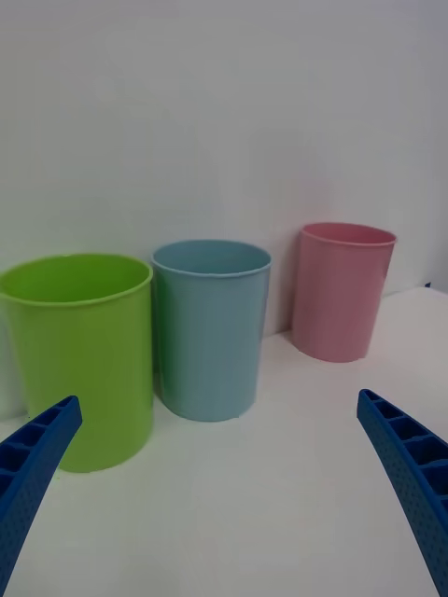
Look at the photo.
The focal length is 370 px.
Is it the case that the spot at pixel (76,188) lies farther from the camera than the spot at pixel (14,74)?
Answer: yes
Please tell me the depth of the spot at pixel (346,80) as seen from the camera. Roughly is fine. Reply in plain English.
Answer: In this image, the depth of the spot at pixel (346,80) is roughly 62 centimetres.
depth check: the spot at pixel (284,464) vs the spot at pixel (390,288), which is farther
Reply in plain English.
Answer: Comparing the spot at pixel (390,288) and the spot at pixel (284,464), the more distant object is the spot at pixel (390,288).
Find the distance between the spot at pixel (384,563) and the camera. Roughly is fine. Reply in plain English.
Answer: The spot at pixel (384,563) lies at roughly 34 centimetres from the camera.
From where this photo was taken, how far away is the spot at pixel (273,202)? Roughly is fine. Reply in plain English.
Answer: The depth at the spot at pixel (273,202) is 63 centimetres.
